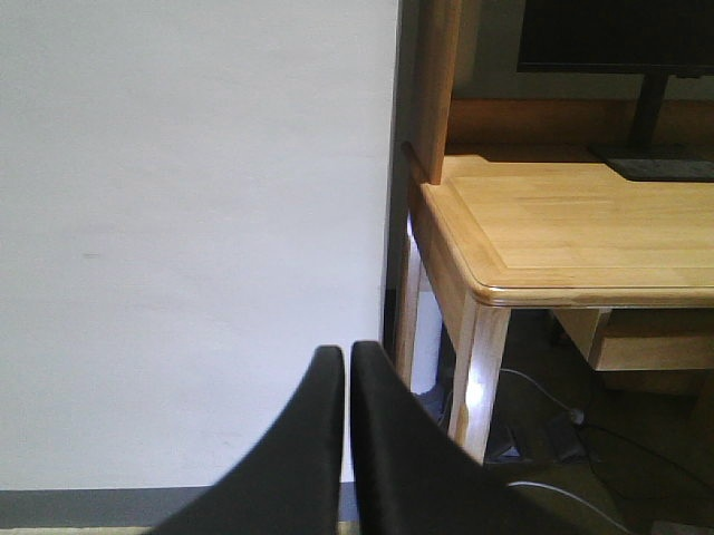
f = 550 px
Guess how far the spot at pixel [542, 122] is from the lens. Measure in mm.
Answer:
992 mm
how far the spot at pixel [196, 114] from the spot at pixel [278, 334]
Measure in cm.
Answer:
37.7 cm
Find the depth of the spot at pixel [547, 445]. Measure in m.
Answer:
1.332 m
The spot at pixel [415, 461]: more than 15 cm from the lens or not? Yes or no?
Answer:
no
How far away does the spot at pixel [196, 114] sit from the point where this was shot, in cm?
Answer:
74.7 cm
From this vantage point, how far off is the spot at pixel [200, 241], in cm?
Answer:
83.2 cm
